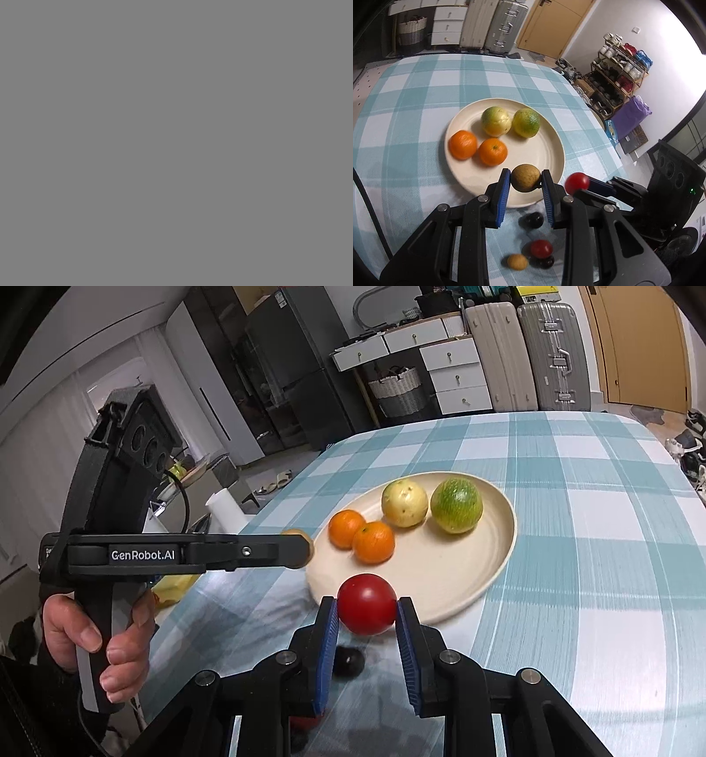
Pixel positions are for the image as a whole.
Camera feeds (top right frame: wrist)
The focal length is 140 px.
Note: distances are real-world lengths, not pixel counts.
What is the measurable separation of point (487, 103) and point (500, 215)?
0.209 m

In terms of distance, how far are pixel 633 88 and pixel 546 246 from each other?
1.698 m

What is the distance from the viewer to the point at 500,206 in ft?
0.250

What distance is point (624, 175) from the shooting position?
323 mm

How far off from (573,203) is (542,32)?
2.398 meters

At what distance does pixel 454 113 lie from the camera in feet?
0.741

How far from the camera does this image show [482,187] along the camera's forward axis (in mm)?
170

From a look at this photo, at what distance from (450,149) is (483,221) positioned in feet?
0.423

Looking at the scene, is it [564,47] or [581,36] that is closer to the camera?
[581,36]

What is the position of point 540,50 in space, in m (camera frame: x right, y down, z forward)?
(0.251, -1.530, 2.011)

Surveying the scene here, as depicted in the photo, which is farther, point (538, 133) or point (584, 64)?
point (584, 64)

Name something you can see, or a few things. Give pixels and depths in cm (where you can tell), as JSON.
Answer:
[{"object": "teal checked cloth", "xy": [408, 92]}, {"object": "cream plate", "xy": [546, 154], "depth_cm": 25.0}, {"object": "small yellow-brown fruit", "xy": [517, 261]}, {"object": "dark plum", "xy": [531, 220], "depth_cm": 15.6}, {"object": "red tomato", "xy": [541, 248], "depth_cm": 12.7}, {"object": "shelf rack", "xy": [618, 72], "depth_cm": 123.8}]

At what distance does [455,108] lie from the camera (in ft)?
0.764

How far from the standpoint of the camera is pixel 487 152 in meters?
0.175

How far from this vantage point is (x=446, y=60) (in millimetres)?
313

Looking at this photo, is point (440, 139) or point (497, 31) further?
point (497, 31)

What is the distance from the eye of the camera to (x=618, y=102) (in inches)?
51.83

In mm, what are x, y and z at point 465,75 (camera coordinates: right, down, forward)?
(-155, -161, 300)
